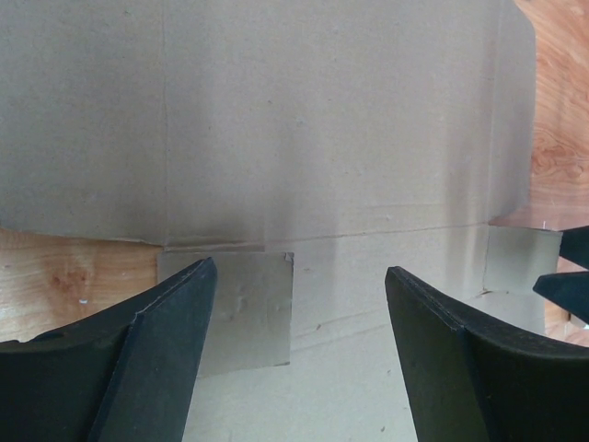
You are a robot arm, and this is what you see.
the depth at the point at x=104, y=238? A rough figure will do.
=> 14 cm.
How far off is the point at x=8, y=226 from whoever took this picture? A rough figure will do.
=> 12 cm.
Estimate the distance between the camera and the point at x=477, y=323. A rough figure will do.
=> 9 cm.
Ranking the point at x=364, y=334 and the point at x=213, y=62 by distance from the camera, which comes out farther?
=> The point at x=364, y=334.
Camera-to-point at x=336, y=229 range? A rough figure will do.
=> 20 cm.
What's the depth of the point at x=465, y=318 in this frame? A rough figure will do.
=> 9 cm.
